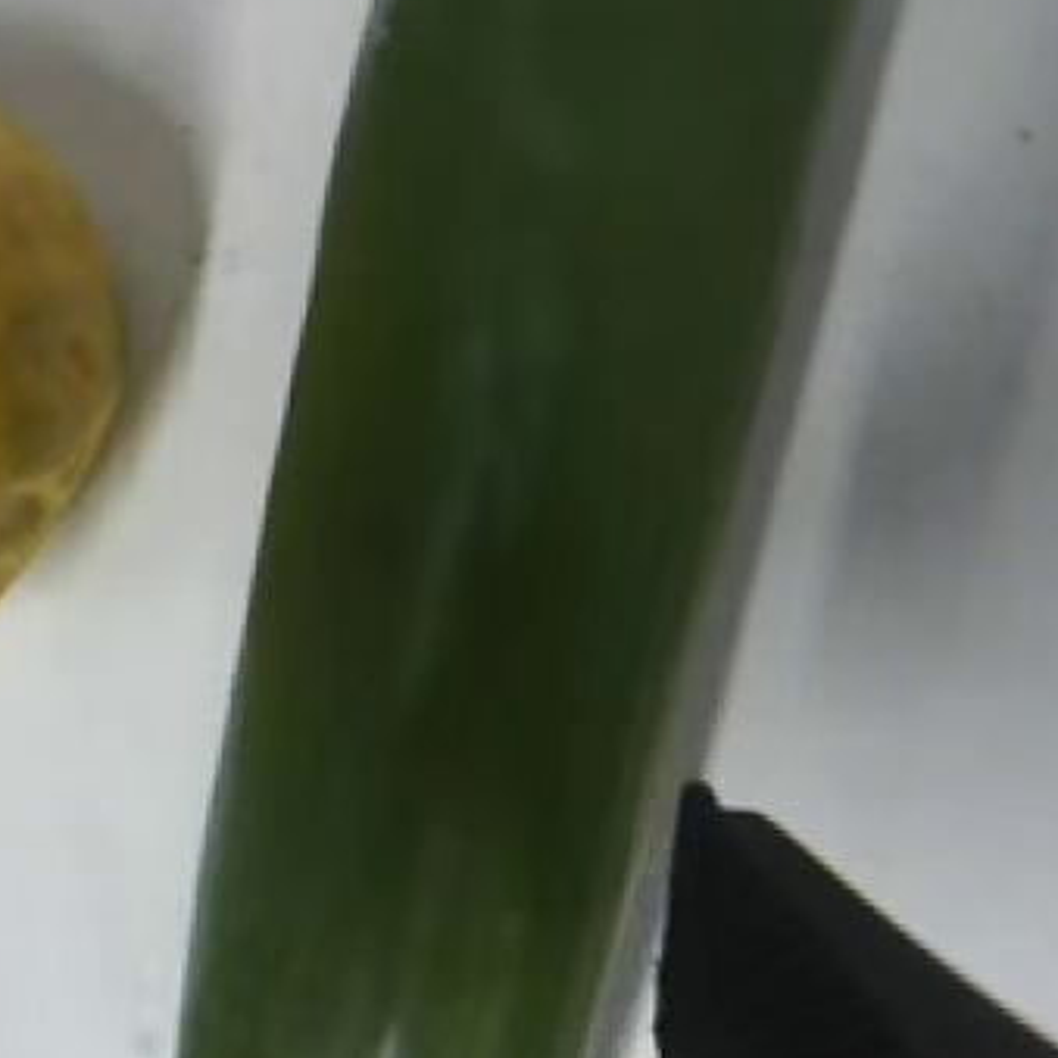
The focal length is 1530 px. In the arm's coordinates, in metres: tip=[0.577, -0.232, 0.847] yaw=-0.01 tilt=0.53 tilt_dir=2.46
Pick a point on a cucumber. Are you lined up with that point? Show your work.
Cucumber: pixel (529, 619)
Where the gripper would land: (386, 861)
Gap right in the image ≈ 0.012 m
Gap up in the image ≈ 0.021 m
Image right, in the arm's axes = (cos(yaw), sin(yaw)) = (cos(-0.01), sin(-0.01)) = (1.000, -0.010)
Image up, in the arm's axes = (-sin(yaw), cos(yaw)) = (0.010, 1.000)
Move = gap right × image right + gap up × image up = 0.012 × (1.000, -0.010) + 0.021 × (0.010, 1.000) = (0.012, 0.021) m
Target = tip + move = (0.577, -0.232) + (0.012, 0.021) = (0.589, -0.211) m
Length of the move = √(0.012² + 0.021²) = 0.024 m
Lined up (within 0.02 m)? 0.024 ≥ 0.02, so no
